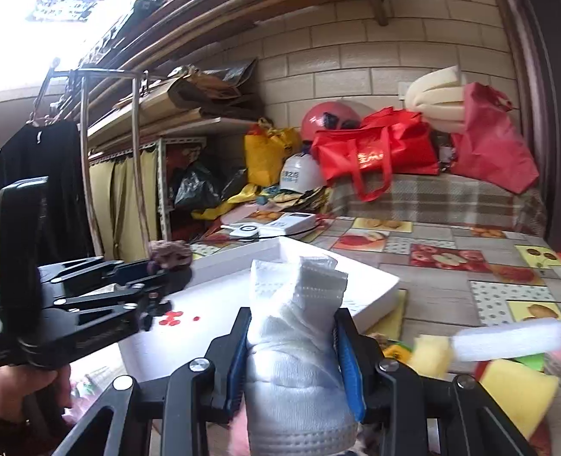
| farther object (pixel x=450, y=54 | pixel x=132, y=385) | pixel x=450, y=54 |
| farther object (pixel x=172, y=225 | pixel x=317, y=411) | pixel x=172, y=225 |
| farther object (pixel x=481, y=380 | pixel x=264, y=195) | pixel x=264, y=195 |
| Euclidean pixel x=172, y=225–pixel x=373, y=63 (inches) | 47.0 |
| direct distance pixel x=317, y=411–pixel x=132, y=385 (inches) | 2.3 |
